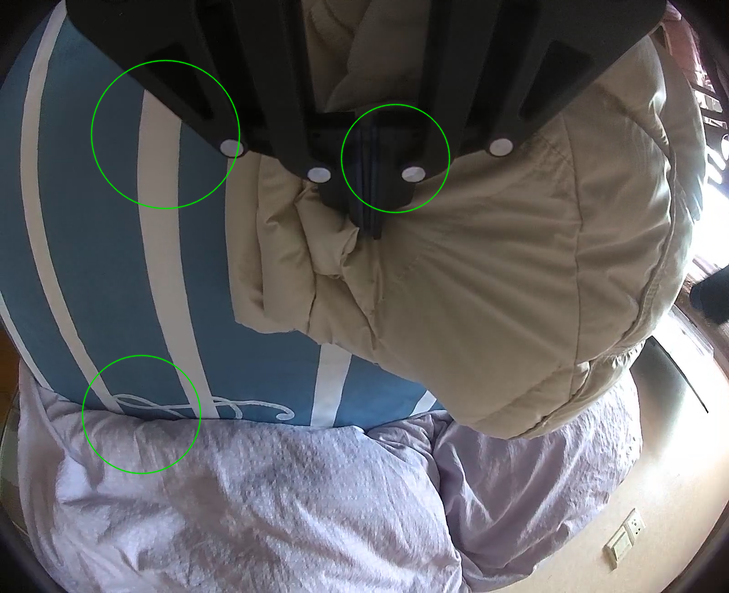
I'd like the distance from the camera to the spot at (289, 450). 9.5 inches
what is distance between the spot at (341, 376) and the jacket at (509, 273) 7.5 inches
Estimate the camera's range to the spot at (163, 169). 4.4 inches
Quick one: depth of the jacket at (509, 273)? 3.8 inches
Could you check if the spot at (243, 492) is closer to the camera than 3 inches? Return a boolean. false
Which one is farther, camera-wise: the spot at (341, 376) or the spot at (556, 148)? the spot at (341, 376)
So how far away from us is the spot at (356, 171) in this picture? 3.1 inches
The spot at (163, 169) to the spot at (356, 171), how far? 4.6 inches
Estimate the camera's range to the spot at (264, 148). 2.8 inches
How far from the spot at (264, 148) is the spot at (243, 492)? 10.1 inches
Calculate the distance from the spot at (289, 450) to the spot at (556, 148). 11.8 inches
